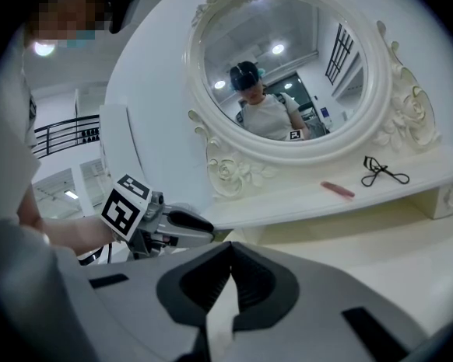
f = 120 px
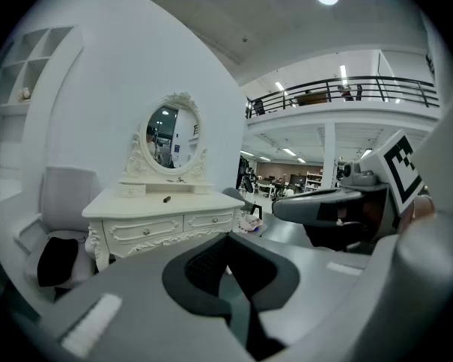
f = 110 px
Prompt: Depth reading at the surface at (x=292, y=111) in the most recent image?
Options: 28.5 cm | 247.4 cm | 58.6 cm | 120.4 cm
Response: 247.4 cm

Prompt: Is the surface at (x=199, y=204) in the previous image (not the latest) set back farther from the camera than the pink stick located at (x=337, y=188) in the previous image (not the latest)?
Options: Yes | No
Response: Yes

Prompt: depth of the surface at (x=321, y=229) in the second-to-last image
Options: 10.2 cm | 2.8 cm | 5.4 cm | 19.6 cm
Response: 19.6 cm

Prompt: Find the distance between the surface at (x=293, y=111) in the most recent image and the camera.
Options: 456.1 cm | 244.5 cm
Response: 244.5 cm

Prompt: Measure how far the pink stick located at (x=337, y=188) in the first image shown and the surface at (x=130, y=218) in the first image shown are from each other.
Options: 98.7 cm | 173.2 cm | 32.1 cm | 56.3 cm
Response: 32.1 cm

